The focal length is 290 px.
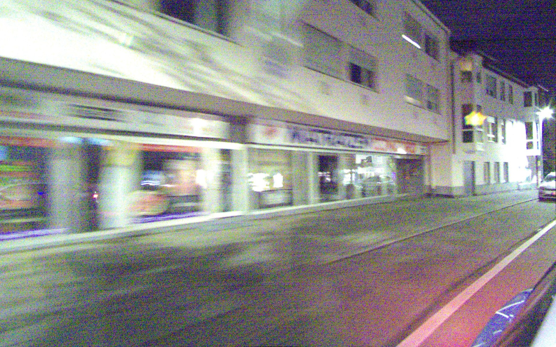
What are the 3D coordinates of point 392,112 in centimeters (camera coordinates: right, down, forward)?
(499, -235, 1214)

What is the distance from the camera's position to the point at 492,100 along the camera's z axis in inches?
806

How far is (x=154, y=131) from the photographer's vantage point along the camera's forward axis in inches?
273

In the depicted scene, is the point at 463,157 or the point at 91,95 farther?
the point at 463,157

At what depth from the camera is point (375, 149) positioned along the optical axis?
1357 centimetres

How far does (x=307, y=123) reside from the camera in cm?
1053

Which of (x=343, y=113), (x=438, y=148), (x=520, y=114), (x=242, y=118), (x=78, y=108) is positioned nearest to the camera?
(x=78, y=108)

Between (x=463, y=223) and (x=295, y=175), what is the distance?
5339 millimetres

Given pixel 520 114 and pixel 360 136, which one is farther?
pixel 520 114

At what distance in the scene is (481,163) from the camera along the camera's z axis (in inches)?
752

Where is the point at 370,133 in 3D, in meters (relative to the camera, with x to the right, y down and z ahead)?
(4.49, -1.65, 13.46)

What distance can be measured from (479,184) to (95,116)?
70.5 ft

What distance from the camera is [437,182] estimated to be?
57.8 feet

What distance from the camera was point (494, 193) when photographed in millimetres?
19696

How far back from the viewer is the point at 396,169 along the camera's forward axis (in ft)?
56.4

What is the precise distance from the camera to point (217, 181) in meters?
9.73

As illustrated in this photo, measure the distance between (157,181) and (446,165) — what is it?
16.1 metres

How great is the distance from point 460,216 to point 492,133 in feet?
49.8

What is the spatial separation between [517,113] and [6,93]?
101 feet

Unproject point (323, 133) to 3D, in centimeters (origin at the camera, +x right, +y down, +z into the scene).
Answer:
(188, -136, 1111)

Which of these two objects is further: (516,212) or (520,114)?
(520,114)

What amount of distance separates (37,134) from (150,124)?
2134mm

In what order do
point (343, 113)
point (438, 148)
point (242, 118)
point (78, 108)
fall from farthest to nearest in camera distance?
1. point (438, 148)
2. point (343, 113)
3. point (242, 118)
4. point (78, 108)
